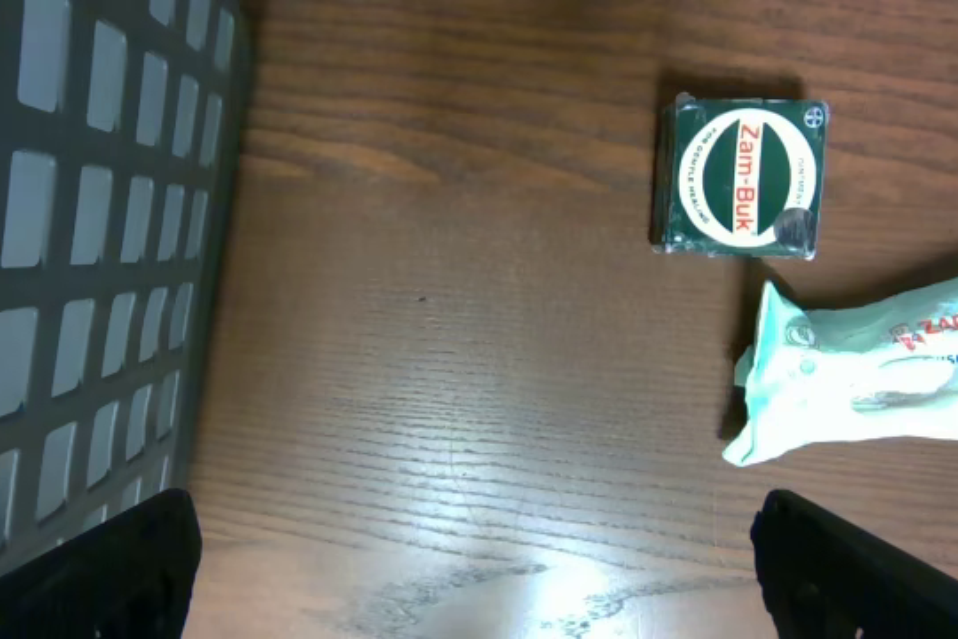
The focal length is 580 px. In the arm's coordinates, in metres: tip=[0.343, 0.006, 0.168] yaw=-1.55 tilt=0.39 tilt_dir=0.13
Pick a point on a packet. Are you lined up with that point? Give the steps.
Packet: at (898, 366)
Going straight down, the gripper lands at: (486, 366)
Offset right in the image ~ 0.164 m
Offset up in the image ~ 0.008 m
Image right, in the arm's axes = (cos(yaw), sin(yaw)) = (cos(-1.55), sin(-1.55)) = (0.021, -1.000)
Image up, in the arm's axes = (-sin(yaw), cos(yaw)) = (1.000, 0.021)
Move = offset right * image right + offset up * image up = 0.164 * (0.021, -1.000) + 0.008 * (1.000, 0.021) = (0.011, -0.164) m
New position = tip + move = (0.343, 0.006) + (0.011, -0.164) = (0.354, -0.158) m
Distance to move = sqrt(0.011**2 + (-0.164)**2) = 0.164 m
Lined up (within 0.02 m)? 0.164 >= 0.02, so no
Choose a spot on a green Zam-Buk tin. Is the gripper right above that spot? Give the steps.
Green Zam-Buk tin: at (740, 160)
Going straight down, the gripper lands at: (486, 366)
Offset right in the image ~ 0.103 m
Offset up in the image ~ 0.090 m
Image right, in the arm's axes = (cos(yaw), sin(yaw)) = (cos(-1.55), sin(-1.55)) = (0.021, -1.000)
Image up, in the arm's axes = (-sin(yaw), cos(yaw)) = (1.000, 0.021)
Move = offset right * image right + offset up * image up = 0.103 * (0.021, -1.000) + 0.090 * (1.000, 0.021) = (0.092, -0.101) m
New position = tip + move = (0.343, 0.006) + (0.092, -0.101) = (0.435, -0.095) m
Distance to move = sqrt(0.092**2 + (-0.101)**2) = 0.137 m
Lined up (within 0.02 m)? 0.137 >= 0.02, so no
